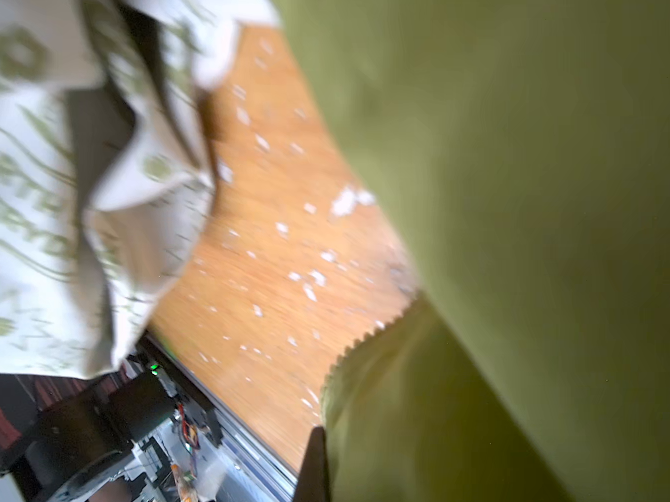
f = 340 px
Prompt: How far away from the viewer does the spot at pixel <64, 341> sit in cm?
Response: 15.6

Prompt: In this image, which is closer: the spot at pixel <2, 418> or the spot at pixel <192, 342>?
Response: spot at pixel <192, 342>

Prompt: whats closer to the camera the spot at pixel <30, 189> or the spot at pixel <244, 278>
Response: spot at pixel <30, 189>

Prompt: Depth of the spot at pixel <107, 35> from the viewer in cm?
Response: 11.5

